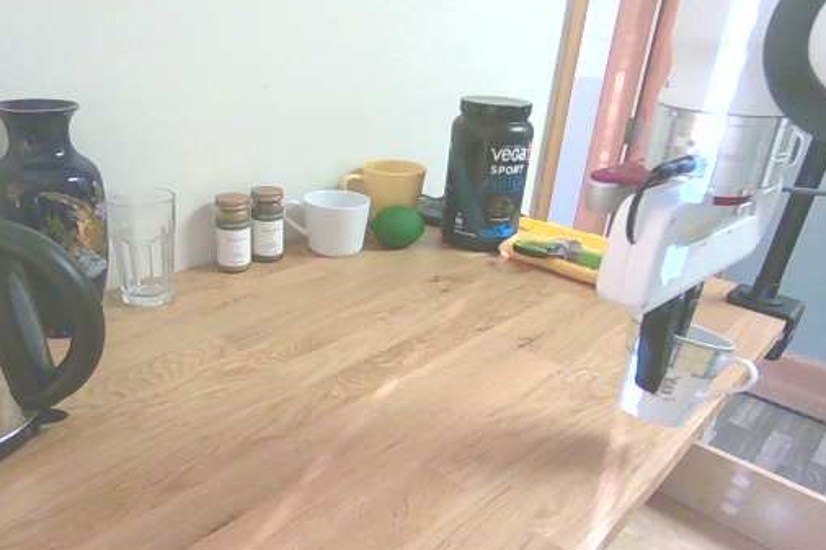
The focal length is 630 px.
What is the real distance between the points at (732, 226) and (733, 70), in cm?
12.6
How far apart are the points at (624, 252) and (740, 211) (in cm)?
13.8
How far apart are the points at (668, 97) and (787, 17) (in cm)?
11.8
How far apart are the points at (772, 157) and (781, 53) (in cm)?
11.4
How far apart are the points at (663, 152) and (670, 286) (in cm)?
9.2
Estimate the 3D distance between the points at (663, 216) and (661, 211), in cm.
0.3
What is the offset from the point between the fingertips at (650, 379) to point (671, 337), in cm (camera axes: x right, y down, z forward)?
-0.2, -3.7, -3.6
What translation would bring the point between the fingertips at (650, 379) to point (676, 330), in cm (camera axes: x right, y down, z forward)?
0.3, -4.2, -3.5
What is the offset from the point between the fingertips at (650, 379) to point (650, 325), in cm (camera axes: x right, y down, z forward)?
-1.5, -4.6, -3.0
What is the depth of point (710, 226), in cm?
44.4
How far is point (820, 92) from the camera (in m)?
0.29
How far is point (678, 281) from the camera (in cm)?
43.3
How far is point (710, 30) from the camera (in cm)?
38.6
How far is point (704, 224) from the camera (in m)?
0.43
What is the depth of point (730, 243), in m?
0.47
